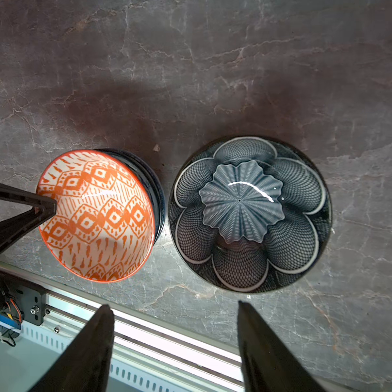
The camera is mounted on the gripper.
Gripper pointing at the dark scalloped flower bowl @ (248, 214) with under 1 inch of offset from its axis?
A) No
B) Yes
A
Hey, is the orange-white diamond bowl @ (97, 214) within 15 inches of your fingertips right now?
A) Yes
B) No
A
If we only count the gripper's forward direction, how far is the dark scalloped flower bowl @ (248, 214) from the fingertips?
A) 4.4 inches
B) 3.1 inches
A
